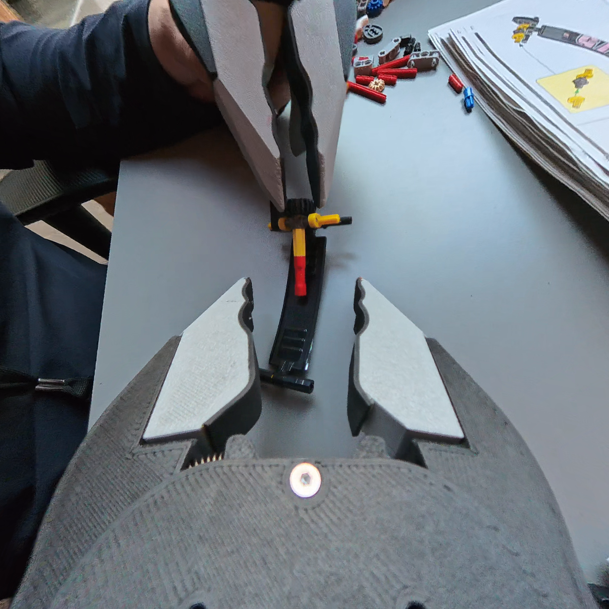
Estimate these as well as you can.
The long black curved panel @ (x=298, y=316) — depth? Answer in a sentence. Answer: The camera is 15.6 cm from the long black curved panel @ (x=298, y=316).
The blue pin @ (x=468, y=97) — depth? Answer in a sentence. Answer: The camera is 18.0 cm from the blue pin @ (x=468, y=97).
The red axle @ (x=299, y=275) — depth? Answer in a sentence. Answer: The camera is 15.1 cm from the red axle @ (x=299, y=275).
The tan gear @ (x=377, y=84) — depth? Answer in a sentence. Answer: The camera is 20.8 cm from the tan gear @ (x=377, y=84).
